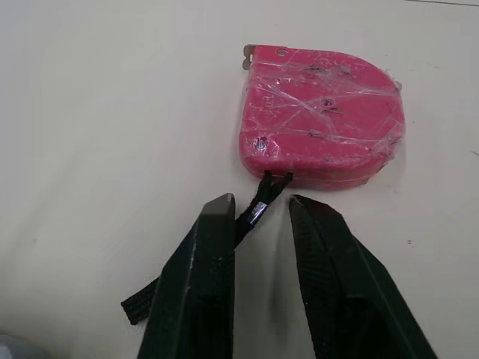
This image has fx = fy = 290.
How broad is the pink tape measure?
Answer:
It's about 5.7 centimeters across.
